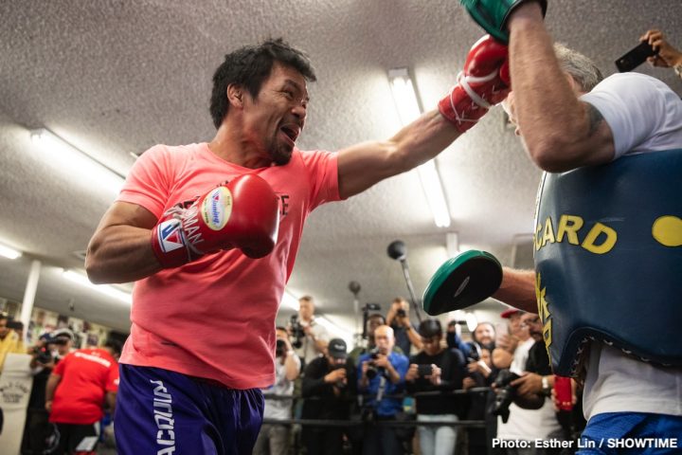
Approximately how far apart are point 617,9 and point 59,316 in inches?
609

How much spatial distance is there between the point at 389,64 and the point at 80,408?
4719mm

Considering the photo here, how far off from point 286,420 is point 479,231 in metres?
4.02

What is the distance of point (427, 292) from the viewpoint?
1440 mm

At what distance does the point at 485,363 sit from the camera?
16.6 ft

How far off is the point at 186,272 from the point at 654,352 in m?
1.12

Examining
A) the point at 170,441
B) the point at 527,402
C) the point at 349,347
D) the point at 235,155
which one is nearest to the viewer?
the point at 170,441

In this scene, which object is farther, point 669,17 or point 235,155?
point 669,17

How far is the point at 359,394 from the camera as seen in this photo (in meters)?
4.98

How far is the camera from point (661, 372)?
3.12 feet

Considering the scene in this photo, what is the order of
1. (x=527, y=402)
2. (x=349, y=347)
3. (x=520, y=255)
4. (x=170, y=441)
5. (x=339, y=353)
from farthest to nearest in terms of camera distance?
1. (x=349, y=347)
2. (x=520, y=255)
3. (x=339, y=353)
4. (x=527, y=402)
5. (x=170, y=441)

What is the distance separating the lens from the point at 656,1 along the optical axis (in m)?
3.42

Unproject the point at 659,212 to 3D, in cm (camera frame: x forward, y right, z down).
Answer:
(96, 58, -3)

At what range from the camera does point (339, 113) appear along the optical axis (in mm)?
4766

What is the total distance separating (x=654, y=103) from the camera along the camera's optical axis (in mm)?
1047

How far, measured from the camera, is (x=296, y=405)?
6.03 meters

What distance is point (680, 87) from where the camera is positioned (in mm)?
4191

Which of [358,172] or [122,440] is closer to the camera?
[122,440]

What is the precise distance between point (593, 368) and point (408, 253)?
7364 mm

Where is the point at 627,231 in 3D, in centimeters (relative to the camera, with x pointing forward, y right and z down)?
(98, 53, 1)

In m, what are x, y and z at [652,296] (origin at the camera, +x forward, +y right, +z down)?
(0.94, 0.55, 0.12)

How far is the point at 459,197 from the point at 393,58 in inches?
108

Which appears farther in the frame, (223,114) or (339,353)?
(339,353)
